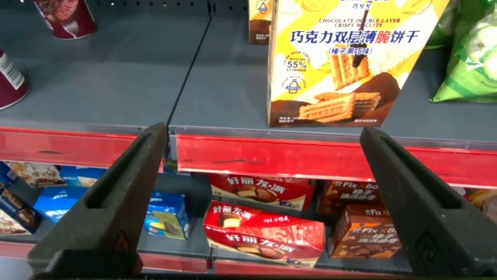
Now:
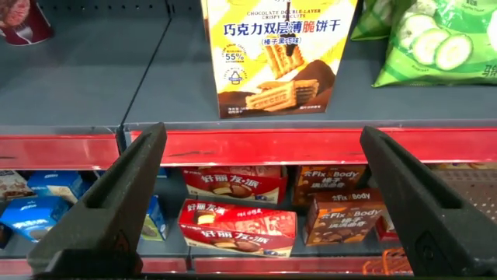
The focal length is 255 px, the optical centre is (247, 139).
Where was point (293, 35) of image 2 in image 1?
[365, 45]
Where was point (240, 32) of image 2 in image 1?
[308, 39]
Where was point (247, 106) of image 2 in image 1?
[299, 116]
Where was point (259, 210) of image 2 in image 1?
[286, 217]
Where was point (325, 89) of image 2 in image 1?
[386, 103]
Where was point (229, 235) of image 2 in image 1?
[254, 240]
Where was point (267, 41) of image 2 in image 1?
[335, 50]
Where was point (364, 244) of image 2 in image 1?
[392, 261]
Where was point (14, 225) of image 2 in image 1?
[46, 212]
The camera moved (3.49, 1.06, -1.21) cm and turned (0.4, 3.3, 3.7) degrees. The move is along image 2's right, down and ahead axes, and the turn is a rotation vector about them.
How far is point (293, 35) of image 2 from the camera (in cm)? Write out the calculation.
Same point in image 1: (365, 45)
Lens distortion: small
Corrected for the turn = (365, 45) rotated by (-0.4, -3.3, -3.7) degrees = (341, 42)
Disparity in x = 341 − 293 = 48 px
Pixels from centre = 341 − 247 = 94 px
Depth = (focal length × move right − pixels from centre × move ahead) / disparity = (255 × 3.49 − 94 × (-1.21)) / 48 = (889.95 − (-113.74)) / 48 = 1003.69 / 48 = 20.9 cm
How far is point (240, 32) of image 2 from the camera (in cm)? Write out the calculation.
Same point in image 1: (308, 39)
Lens distortion: small
Corrected for the turn = (308, 39) rotated by (-0.4, -3.3, -3.7) degrees = (286, 39)
Disparity in x = 286 − 240 = 46 px
Pixels from centre = 286 − 247 = 39 px
Depth = (focal length × move right − pixels from centre × move ahead) / disparity = (255 × 3.49 − 39 × (-1.21)) / 46 = (889.95 − (-47.19)) / 46 = 937.14 / 46 = 20.4 cm
